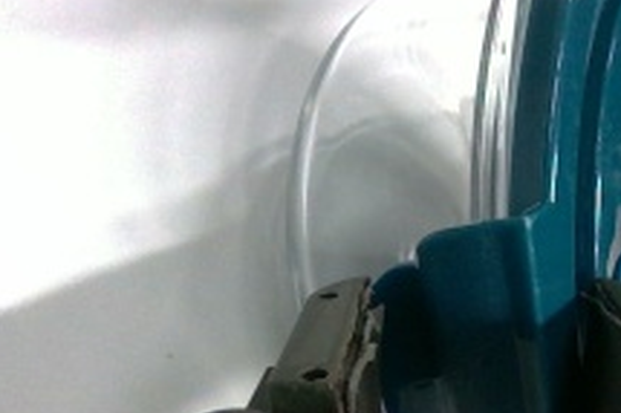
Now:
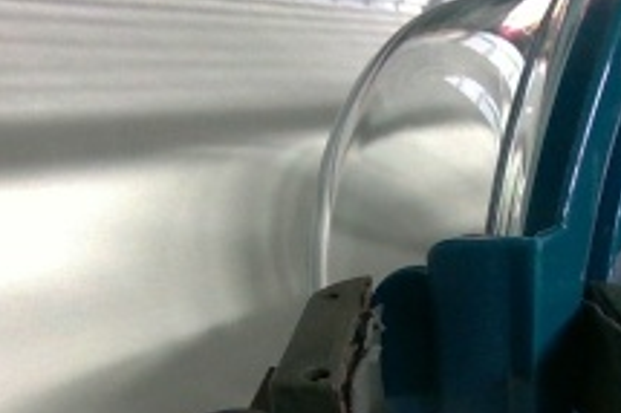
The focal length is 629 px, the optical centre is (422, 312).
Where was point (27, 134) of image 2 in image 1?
out of view
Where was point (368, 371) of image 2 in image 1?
on the gripper
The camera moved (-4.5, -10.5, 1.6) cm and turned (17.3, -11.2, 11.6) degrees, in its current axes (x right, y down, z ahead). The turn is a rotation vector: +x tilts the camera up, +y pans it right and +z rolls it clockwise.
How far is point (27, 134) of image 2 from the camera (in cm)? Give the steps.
In image 1: out of view, so can't triangulate
Depth by eye: about 15.7 cm
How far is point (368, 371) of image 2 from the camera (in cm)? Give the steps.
In image 1: it moves with the camera, so can't triangulate
Depth by eye: about 8.7 cm
